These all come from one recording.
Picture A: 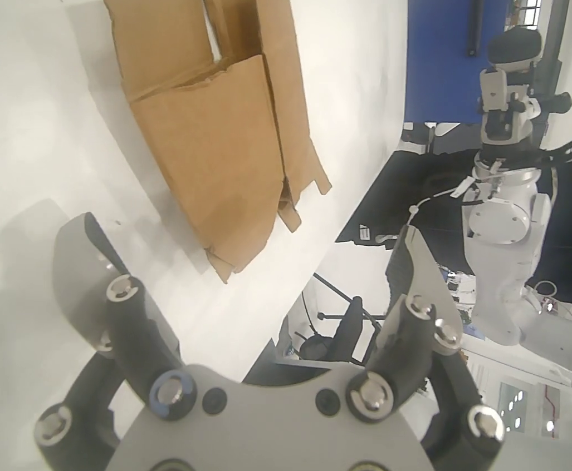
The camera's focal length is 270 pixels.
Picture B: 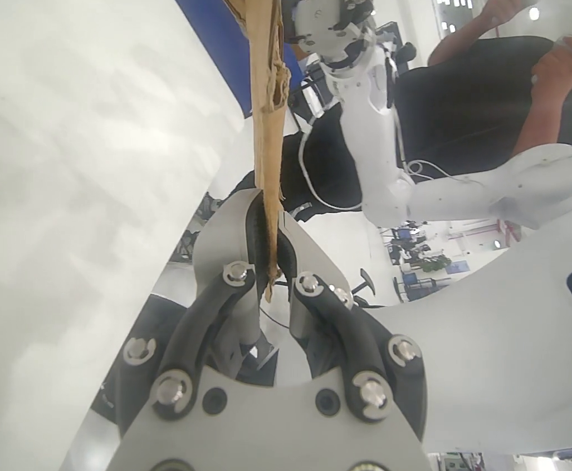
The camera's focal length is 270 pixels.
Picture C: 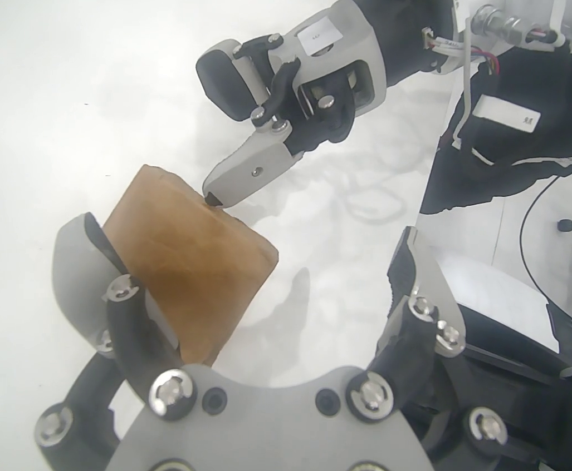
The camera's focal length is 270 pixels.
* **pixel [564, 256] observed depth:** 46.6 inches
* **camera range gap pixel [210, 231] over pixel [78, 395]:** 2.5 inches
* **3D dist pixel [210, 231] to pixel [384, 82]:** 4.7 inches
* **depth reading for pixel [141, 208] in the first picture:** 5.3 inches
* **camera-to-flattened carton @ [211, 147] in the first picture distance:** 5.3 inches
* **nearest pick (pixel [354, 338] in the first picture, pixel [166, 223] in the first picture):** pixel [166, 223] in the first picture
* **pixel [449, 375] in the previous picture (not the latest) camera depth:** 13.3 inches
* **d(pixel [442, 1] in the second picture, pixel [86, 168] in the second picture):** 282.0 inches
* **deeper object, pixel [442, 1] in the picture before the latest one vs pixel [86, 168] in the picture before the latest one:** pixel [442, 1] in the picture before the latest one
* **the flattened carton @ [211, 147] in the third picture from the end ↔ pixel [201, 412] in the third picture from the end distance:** 4.5 inches
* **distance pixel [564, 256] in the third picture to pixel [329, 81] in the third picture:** 64.6 inches
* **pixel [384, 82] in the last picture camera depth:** 5.3 inches
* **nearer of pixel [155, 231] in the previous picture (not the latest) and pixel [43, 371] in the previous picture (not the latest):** pixel [43, 371] in the previous picture (not the latest)
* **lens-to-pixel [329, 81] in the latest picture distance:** 5.0 inches
